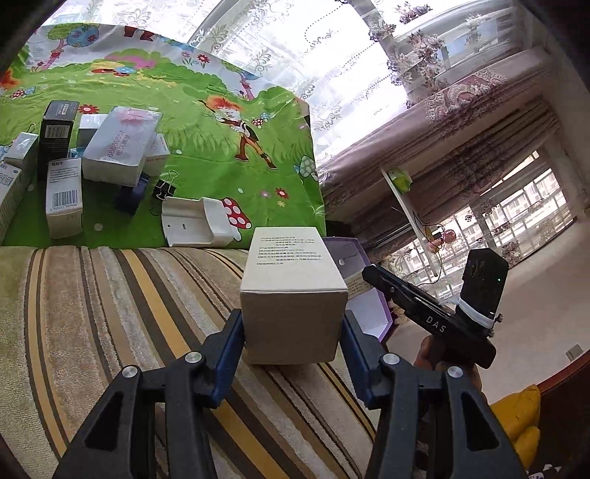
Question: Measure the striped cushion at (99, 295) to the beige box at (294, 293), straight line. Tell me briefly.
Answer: About 120 mm apart.

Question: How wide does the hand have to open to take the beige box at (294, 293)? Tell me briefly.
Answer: About 48 mm, judging by the image.

